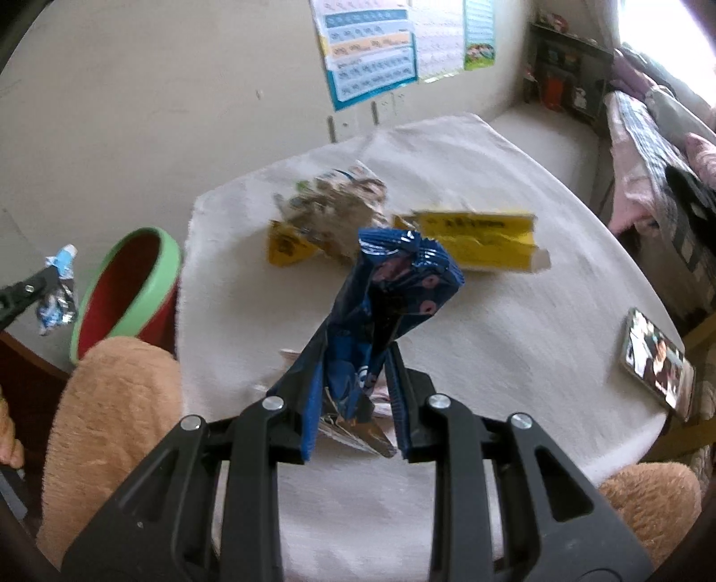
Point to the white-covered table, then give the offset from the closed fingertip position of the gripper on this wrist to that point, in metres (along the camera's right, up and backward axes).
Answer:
[492, 340], offset (0.111, -0.013, -0.075)

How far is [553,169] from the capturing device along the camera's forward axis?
3.318 ft

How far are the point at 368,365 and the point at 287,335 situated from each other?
14.2cm

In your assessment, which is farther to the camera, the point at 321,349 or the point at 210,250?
the point at 210,250

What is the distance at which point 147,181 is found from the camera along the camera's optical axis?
40.2cm

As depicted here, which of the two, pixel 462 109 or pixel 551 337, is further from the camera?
pixel 462 109

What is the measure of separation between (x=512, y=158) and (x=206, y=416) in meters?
0.505

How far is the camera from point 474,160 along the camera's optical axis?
34.8 centimetres

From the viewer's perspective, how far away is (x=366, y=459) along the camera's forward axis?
0.167m

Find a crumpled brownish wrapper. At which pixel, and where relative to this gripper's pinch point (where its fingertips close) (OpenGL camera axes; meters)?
(340, 211), offset (-0.015, 0.095, -0.097)

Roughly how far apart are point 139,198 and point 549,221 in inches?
27.24

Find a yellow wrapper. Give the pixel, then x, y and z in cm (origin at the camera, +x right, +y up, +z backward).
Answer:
(479, 237), at (10.6, 3.8, -22.2)

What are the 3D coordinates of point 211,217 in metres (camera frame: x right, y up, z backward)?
(-0.210, 0.092, -0.349)

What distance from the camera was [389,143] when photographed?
392mm

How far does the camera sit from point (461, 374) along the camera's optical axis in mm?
194

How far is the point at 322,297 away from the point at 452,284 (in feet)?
0.549

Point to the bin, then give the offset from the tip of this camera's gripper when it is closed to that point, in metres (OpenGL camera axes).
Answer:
(130, 287), offset (-0.403, 0.026, -0.233)

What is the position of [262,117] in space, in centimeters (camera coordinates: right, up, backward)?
(-21.5, 37.0, -51.6)

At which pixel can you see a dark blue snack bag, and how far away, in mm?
(394, 287), 97 mm

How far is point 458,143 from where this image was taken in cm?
37.8

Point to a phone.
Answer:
[658, 363]

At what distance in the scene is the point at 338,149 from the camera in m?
0.399

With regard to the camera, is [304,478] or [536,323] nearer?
[304,478]
